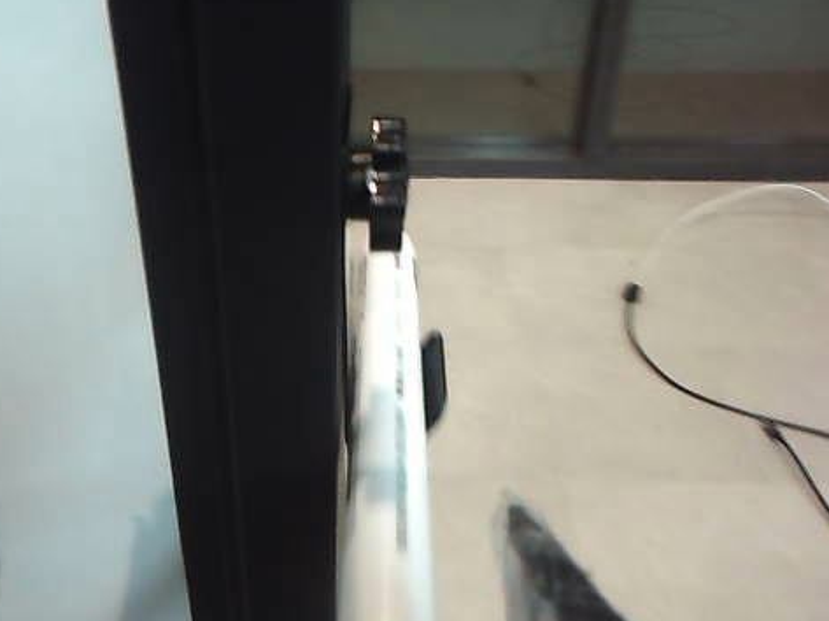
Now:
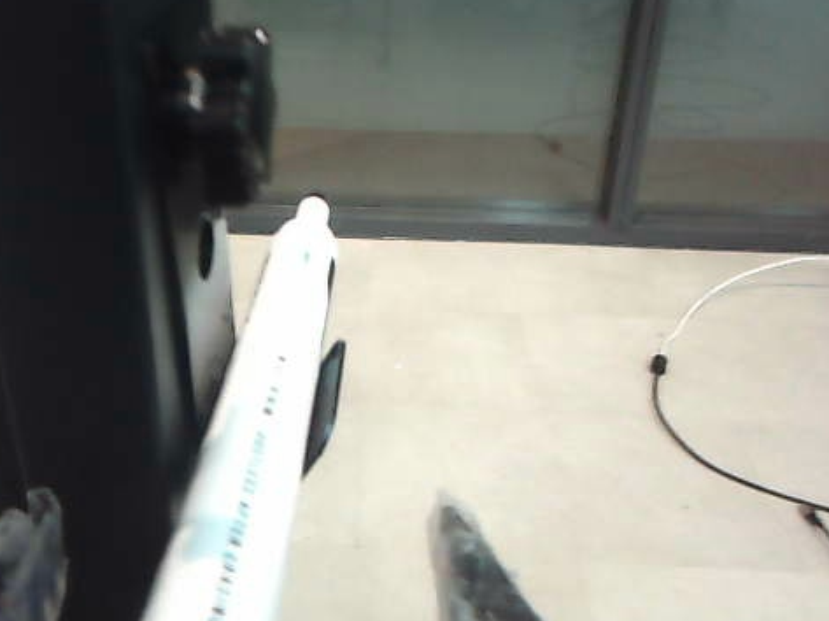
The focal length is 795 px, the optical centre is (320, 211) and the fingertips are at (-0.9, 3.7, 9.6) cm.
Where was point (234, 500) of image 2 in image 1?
[393, 459]
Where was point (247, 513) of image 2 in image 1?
[402, 467]
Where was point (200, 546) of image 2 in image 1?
[379, 493]
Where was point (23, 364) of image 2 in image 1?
[243, 372]
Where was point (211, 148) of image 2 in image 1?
[378, 215]
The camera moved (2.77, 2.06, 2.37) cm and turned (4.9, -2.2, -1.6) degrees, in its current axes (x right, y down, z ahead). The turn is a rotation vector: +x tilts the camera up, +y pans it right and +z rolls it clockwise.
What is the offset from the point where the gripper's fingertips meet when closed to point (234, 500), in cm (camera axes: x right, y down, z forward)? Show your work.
Match in image 1: (393, 459)
Lens distortion: small
Without the rotation = (393, 459) rotated by (-4.9, 2.2, 1.6) degrees = (419, 540)
Disparity in x = 419 - 234 = 185 px
Pixels from centre = 419 - 320 = 99 px
Depth = (focal length * move right - pixels from centre * move ahead) / disparity = (795 * 2.77 - 99 * 2.37) / 185 = (2202.15 - 234.63) / 185 = 1967.52 / 185 = 10.6 cm
Right of the camera = (x - centre x) * depth / focal length = (234 - 320) * 10.6 / 795 = -1.1 cm
Down from the camera = (y - centre y) * depth / focal length = (500 - 211) * 10.6 / 795 = 3.9 cm
Offset = (right, down, depth) - fingertips = (-1.1, 3.9, 10.6) - (-0.9, 3.7, 9.6) = (-0.2, 0.2, 1.0) cm
Between the fingers? maybe
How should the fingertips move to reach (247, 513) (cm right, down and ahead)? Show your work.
Match in image 1: (402, 467)
Lens distortion: small
Without the rotation = (402, 467) rotated by (-4.9, 2.2, 1.6) degrees = (428, 549)
Disparity in x = 428 - 247 = 181 px
Pixels from centre = 428 - 320 = 108 px
Depth = (focal length * move right - pixels from centre * move ahead) / disparity = (795 * 2.77 - 108 * 2.37) / 181 = (2202.15 - 255.96) / 181 = 1946.19 / 181 = 10.8 cm
Right of the camera = (x - centre x) * depth / focal length = (247 - 320) * 10.8 / 795 = -1.0 cm
Down from the camera = (y - centre y) * depth / focal length = (513 - 211) * 10.8 / 795 = 4.1 cm
Offset = (right, down, depth) - fingertips = (-1.0, 4.1, 10.8) - (-0.9, 3.7, 9.6) = (-0.1, 0.4, 1.2) cm
Between the fingers? maybe
